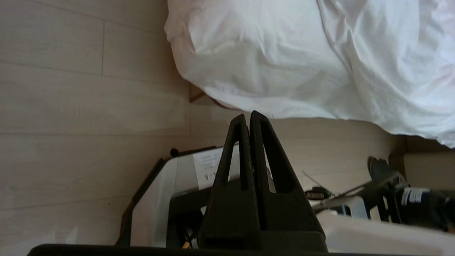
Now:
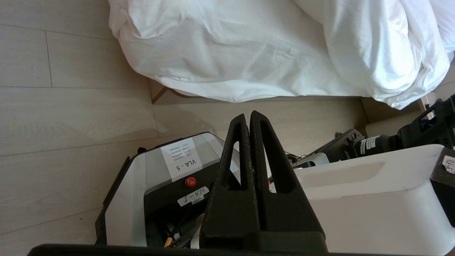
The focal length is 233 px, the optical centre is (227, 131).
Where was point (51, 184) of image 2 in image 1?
[88, 167]
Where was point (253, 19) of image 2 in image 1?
[311, 45]
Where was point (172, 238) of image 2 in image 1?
[189, 242]
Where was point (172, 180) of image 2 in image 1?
[199, 187]
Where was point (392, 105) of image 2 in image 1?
[442, 142]
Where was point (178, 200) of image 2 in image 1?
[201, 208]
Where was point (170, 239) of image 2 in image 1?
[187, 243]
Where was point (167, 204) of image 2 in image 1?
[190, 210]
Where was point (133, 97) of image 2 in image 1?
[173, 93]
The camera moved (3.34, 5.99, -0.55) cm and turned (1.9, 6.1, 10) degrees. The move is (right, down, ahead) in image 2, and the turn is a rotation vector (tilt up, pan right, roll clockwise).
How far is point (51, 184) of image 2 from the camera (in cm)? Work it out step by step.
In image 1: (88, 167)
Lens distortion: small
With the camera's turn undone = (88, 167) rotated by (-1.9, -6.1, -10) degrees = (61, 206)
Disparity in y = 206 - 184 = 22 px
Pixels from centre = 206 - 131 = 75 px
Depth = (focal length × move down - pixels from centre × move ahead) / disparity = (233 × 5.99 - 75 × (-0.55)) / 22 = (1395.67 - (-41.25)) / 22 = 1436.92 / 22 = 65.3 cm
